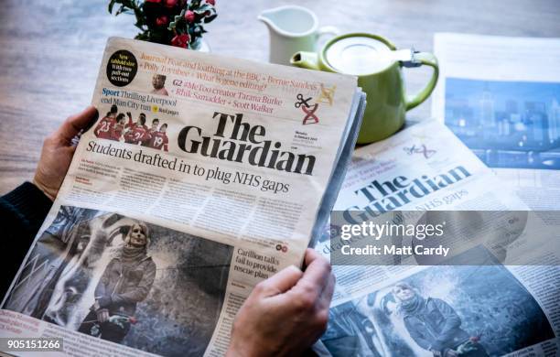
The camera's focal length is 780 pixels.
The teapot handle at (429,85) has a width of 1.7 in.
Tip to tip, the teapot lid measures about 3.5 in.
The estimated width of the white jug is 3.7 in.
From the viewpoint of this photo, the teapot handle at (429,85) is 41.4 in away.
